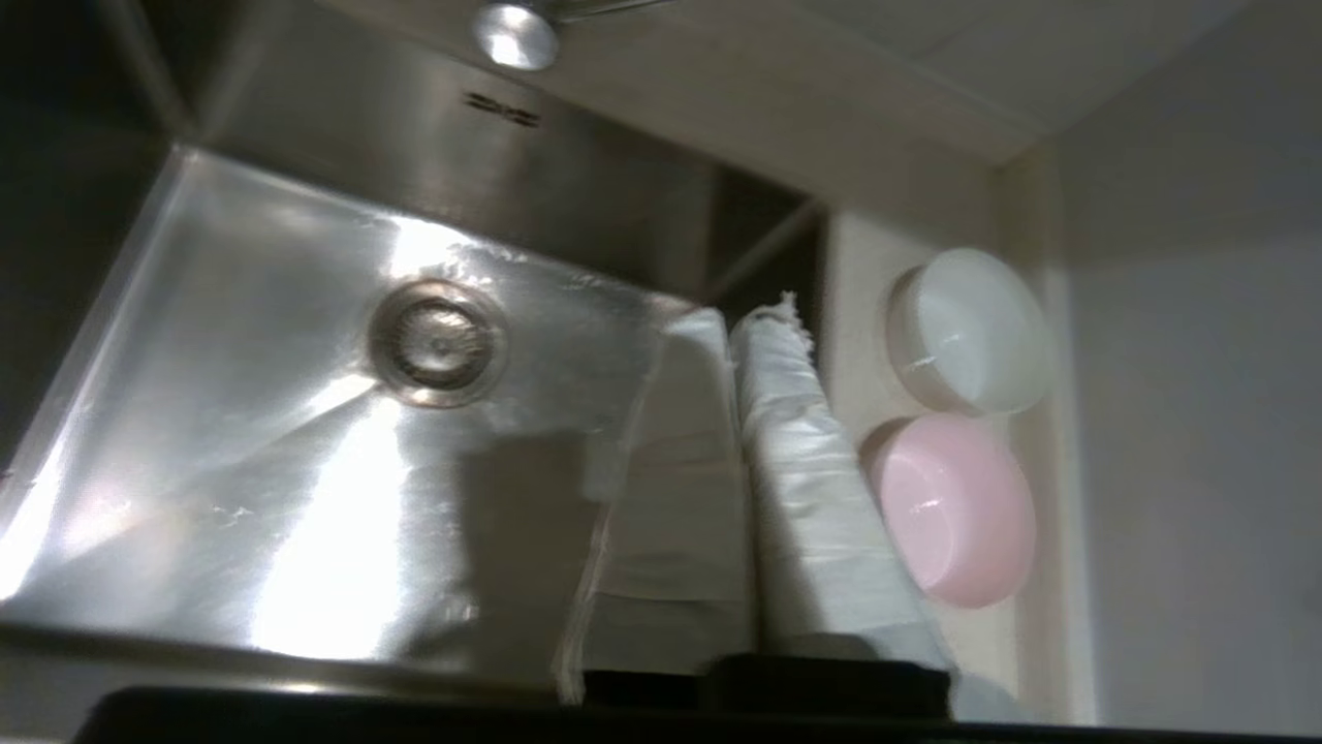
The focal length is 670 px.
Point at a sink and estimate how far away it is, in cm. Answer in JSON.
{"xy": [259, 466], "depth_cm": 51.0}
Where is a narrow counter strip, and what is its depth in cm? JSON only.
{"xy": [852, 279], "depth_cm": 50.2}
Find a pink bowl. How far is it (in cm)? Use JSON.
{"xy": [955, 506], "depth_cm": 45.1}
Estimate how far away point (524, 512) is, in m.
0.56
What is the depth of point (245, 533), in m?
0.49
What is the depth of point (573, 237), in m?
0.60
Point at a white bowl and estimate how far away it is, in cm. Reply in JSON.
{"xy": [971, 331], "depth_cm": 47.3}
